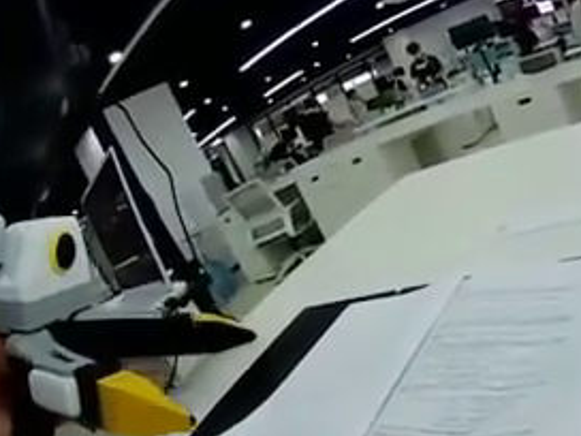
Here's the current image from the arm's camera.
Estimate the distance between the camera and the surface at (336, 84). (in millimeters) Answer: ~6063 mm.
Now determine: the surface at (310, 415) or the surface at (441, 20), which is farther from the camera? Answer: The surface at (441, 20).
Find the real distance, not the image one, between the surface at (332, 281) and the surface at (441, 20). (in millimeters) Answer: ~6326 mm.
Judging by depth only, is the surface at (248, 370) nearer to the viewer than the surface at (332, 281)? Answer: Yes.
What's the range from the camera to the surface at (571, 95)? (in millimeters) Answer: ~2285 mm.
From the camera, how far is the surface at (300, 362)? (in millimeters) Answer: ~533 mm.
